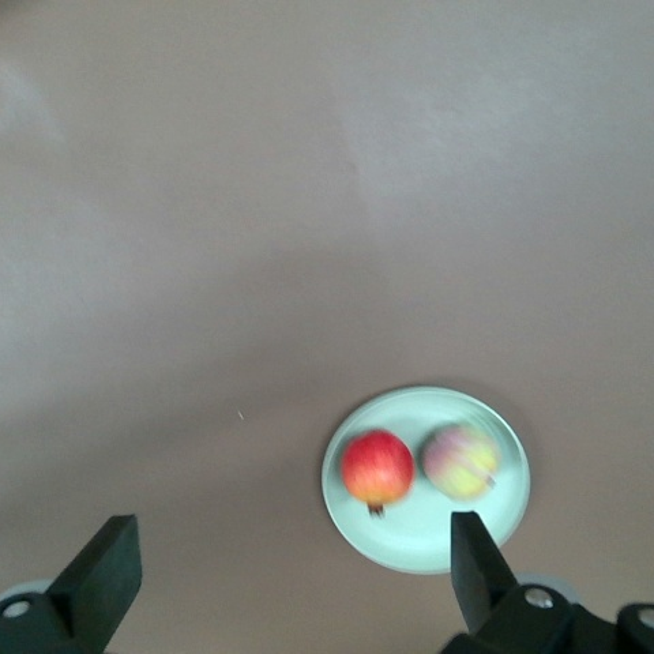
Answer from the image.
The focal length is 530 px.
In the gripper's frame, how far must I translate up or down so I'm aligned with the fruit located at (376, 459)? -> Down: 4.5 inches.
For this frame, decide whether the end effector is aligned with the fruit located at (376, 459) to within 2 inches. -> No.
